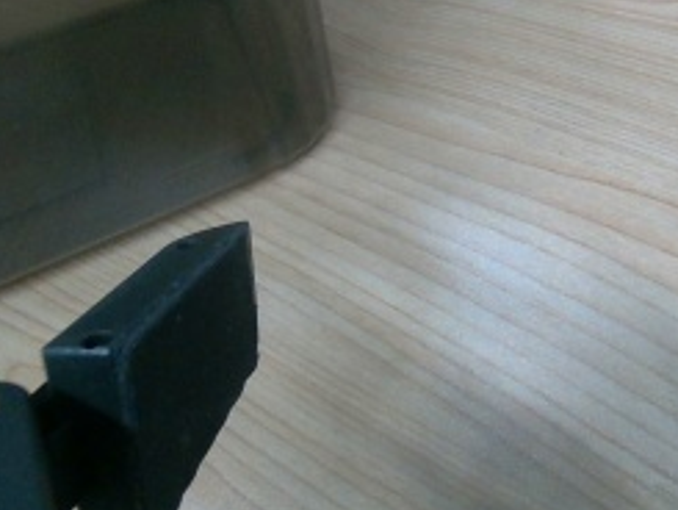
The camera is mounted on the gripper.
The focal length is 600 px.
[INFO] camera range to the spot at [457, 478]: 0.128 m
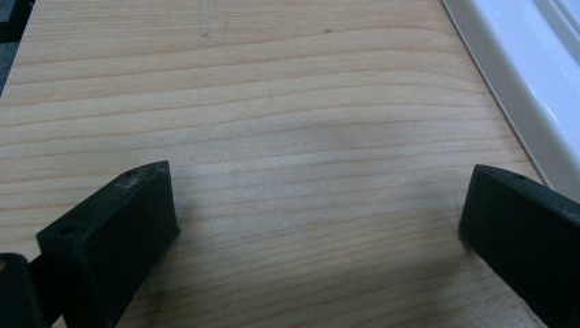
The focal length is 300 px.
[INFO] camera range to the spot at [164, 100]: 0.117 m
